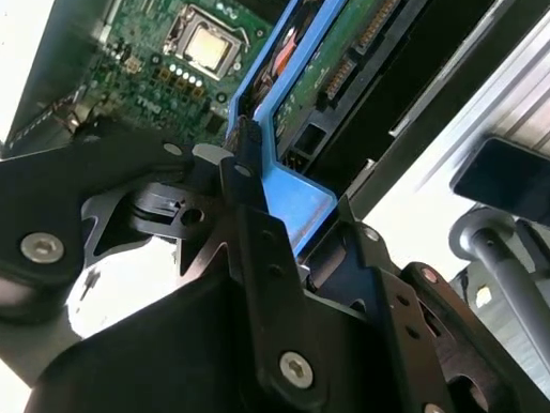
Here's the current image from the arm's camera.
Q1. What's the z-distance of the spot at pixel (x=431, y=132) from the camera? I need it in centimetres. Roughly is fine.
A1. 29 centimetres.

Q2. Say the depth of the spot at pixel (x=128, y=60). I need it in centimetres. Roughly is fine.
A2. 41 centimetres.

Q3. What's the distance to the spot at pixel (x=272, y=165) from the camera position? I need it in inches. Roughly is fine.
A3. 5 inches.

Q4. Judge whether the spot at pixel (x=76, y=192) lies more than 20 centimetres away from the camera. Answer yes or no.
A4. No.

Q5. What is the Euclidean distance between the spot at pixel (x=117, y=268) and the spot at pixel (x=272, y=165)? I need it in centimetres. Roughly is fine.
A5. 49 centimetres.

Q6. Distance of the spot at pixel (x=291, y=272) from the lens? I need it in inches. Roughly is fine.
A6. 3 inches.

